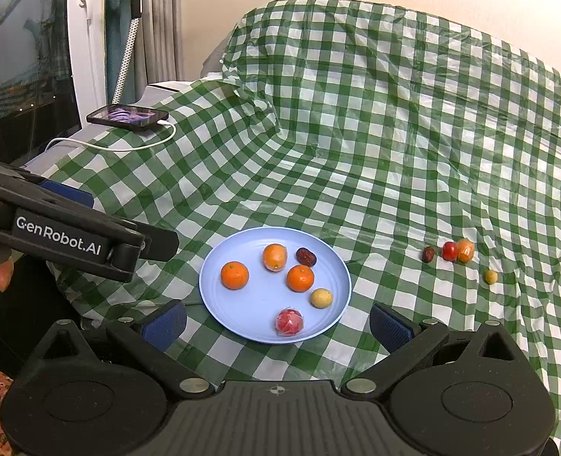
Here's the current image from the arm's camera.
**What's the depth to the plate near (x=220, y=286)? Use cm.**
36.9 cm

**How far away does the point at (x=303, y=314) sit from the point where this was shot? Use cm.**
34.4 cm

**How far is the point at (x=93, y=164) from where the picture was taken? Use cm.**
33.4 cm

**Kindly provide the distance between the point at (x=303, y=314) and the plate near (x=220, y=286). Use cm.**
11.6 cm

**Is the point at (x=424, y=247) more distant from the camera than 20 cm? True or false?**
true

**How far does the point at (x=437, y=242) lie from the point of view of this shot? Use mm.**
472 mm

